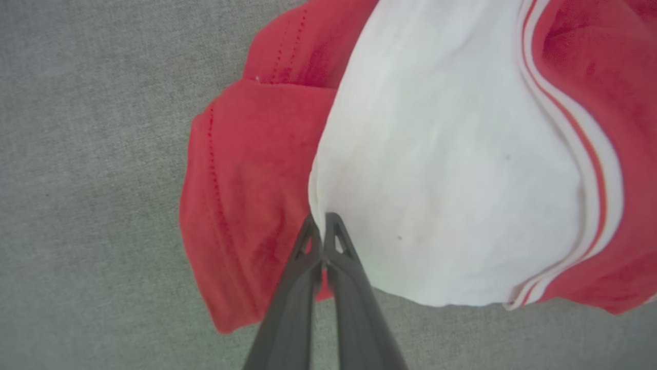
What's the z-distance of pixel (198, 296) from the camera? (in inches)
Pixel (198, 296) sits about 4.8 in away.

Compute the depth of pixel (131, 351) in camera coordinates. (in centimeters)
About 12.6 cm from the camera.

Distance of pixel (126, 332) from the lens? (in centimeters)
I'd estimate 12.4 cm.

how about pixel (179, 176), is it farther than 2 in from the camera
Yes

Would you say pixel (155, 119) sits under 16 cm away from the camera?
Yes

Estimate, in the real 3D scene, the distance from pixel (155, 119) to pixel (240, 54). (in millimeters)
Somewhere around 49 mm.

